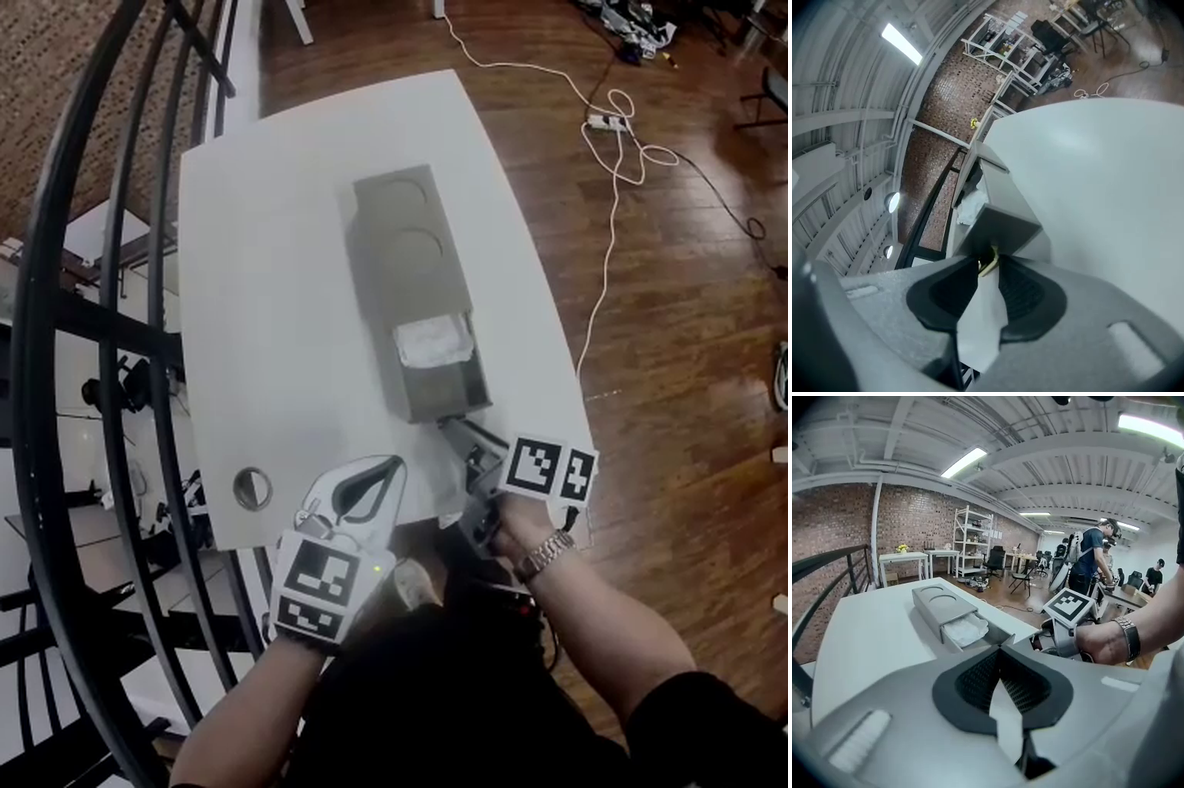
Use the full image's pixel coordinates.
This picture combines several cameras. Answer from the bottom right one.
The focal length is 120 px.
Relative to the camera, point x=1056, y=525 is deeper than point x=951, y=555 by 1.21 metres.
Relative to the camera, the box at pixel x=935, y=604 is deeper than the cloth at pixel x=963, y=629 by 0.05 metres.
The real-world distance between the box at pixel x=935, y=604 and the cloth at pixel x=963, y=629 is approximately 0.11 metres.
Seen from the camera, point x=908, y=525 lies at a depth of 2.11 metres.
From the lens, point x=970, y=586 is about 2.54 metres away.
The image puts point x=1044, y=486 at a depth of 2.04 metres.
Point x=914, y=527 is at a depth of 2.23 metres.
